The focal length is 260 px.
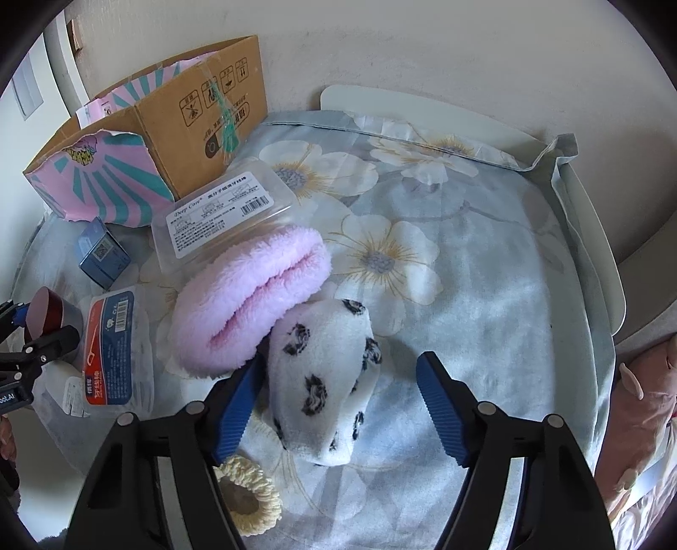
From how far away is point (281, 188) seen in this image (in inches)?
5.42

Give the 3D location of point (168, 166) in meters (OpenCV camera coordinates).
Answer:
(-0.105, -0.074, 0.124)

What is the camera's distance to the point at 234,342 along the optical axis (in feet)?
0.306

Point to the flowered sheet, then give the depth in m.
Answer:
(466, 275), 0.144 m

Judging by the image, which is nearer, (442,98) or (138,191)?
(138,191)

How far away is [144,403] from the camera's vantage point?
4.24 inches

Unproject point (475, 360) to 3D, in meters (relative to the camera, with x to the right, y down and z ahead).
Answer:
(0.074, 0.040, 0.122)

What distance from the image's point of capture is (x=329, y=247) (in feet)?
0.500

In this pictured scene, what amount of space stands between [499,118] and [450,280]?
0.637ft

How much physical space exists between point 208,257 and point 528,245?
8.33 inches

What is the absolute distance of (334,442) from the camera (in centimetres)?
8.4

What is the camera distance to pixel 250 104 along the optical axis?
0.632 ft

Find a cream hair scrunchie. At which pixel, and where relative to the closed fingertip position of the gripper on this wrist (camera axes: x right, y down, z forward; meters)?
[250,499], offset (-0.043, 0.067, -0.041)

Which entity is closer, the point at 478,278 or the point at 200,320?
the point at 200,320

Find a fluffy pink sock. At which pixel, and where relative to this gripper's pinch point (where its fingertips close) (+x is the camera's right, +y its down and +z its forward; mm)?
[250,296], offset (-34, -32, -33)

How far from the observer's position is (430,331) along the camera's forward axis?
0.129m

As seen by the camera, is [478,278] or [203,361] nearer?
[203,361]

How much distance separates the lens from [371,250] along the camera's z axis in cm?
15.2

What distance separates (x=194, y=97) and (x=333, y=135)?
13.1 centimetres

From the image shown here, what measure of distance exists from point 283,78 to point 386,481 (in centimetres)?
32.2
